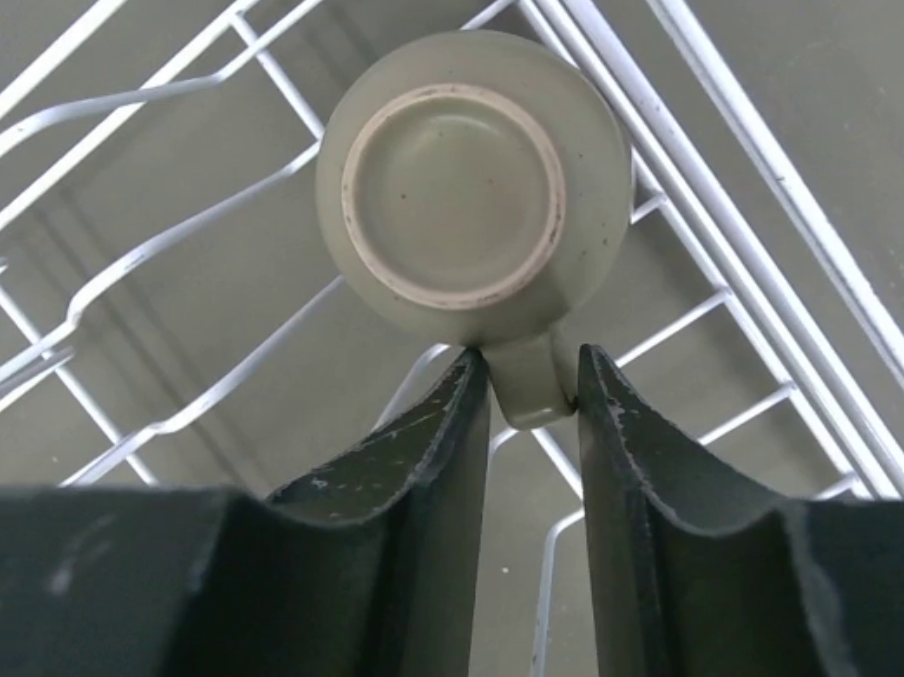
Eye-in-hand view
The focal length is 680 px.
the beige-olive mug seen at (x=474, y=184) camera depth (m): 0.12
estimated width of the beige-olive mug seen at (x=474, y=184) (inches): 2
